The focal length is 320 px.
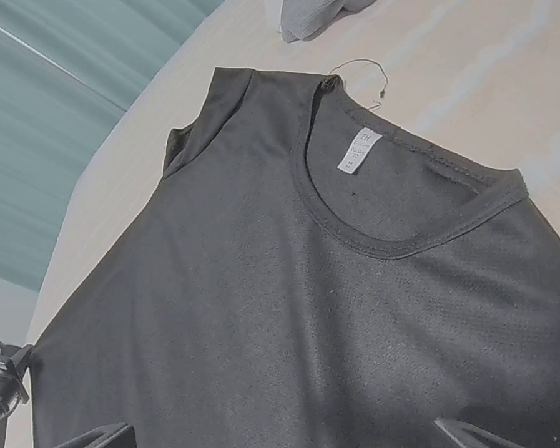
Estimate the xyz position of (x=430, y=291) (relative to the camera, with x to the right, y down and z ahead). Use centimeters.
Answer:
(6.6, 2.8, 13.1)

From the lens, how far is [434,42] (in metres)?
0.21

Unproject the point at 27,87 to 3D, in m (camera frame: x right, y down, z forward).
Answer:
(-1.211, -0.704, 1.277)

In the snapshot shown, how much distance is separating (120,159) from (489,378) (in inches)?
33.25

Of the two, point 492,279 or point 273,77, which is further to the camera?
point 273,77

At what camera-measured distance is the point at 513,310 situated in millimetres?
103

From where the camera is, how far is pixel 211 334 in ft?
0.69

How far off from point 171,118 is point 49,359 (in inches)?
18.93

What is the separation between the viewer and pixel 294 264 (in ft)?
0.62

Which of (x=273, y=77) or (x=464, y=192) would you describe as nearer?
(x=464, y=192)

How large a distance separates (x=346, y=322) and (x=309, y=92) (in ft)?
0.63

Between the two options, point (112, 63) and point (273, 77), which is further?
point (112, 63)

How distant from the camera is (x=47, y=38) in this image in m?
1.17

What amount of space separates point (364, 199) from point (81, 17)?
5.288ft

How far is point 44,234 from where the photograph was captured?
1.86 metres

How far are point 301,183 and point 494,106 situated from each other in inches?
5.01

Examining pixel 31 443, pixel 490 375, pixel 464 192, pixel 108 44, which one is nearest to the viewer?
pixel 490 375

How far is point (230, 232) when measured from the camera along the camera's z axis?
252 millimetres

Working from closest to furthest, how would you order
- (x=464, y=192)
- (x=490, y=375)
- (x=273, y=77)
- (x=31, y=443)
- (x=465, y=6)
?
(x=490, y=375)
(x=464, y=192)
(x=465, y=6)
(x=273, y=77)
(x=31, y=443)

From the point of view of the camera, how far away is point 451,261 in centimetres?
13.0

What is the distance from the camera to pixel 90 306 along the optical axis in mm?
406

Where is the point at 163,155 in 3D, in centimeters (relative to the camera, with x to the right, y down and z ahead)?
(-18.3, -11.0, 49.4)

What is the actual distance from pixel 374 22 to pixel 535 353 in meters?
0.30
